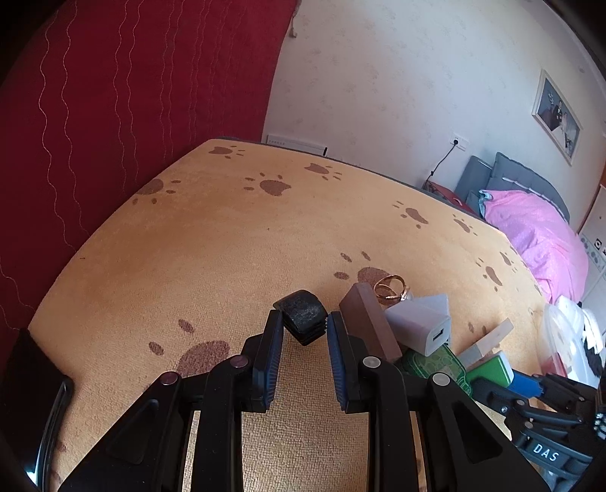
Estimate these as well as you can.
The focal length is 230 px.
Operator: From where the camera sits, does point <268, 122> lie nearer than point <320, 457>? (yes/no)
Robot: No.
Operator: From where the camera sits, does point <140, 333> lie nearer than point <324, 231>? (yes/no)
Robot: Yes.
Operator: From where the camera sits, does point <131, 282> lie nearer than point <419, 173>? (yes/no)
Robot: Yes.
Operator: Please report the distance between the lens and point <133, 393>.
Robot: Looks like 8.8 centimeters.
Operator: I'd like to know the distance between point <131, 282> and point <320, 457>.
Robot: It's about 17.1 centimeters.
